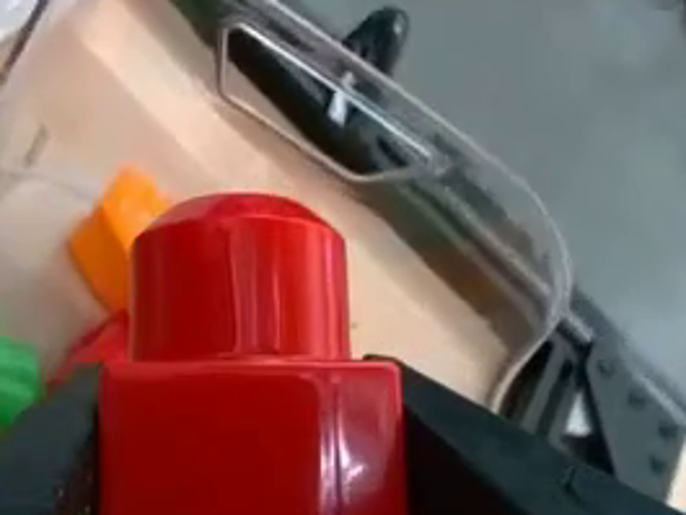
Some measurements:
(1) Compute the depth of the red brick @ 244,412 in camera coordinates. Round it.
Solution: 9 centimetres
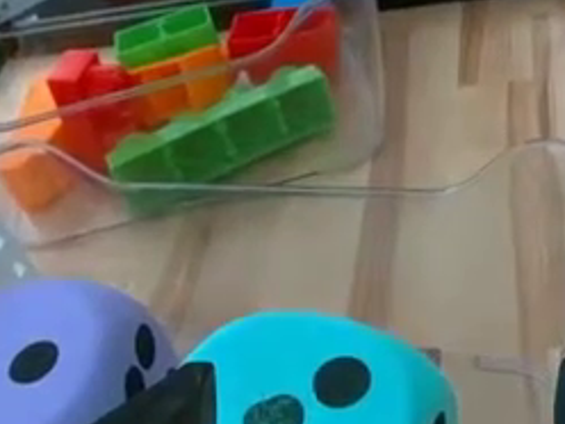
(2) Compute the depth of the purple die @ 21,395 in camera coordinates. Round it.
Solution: 23 centimetres
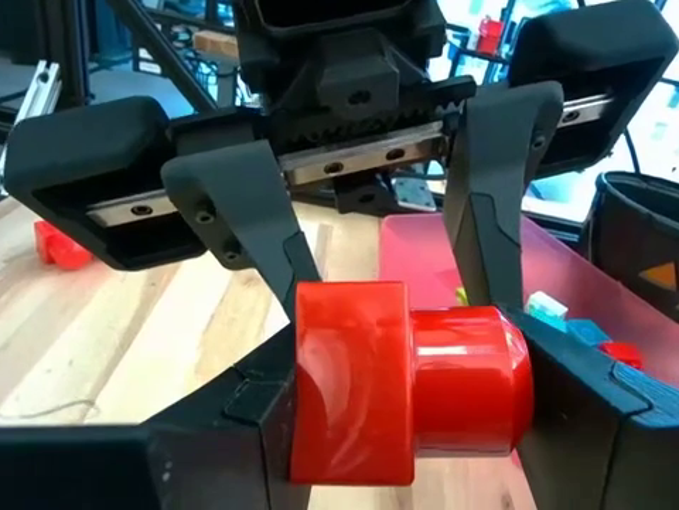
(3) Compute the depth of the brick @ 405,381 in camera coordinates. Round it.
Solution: 7 centimetres
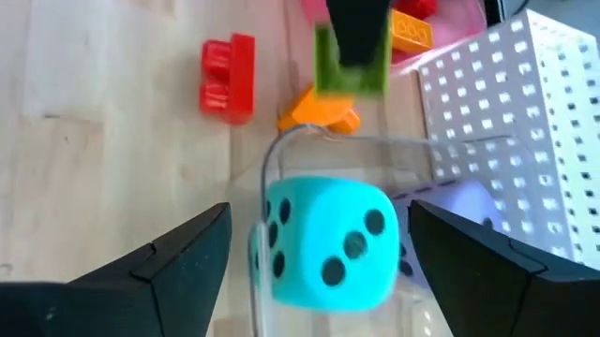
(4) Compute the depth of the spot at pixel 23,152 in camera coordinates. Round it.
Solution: 19 centimetres
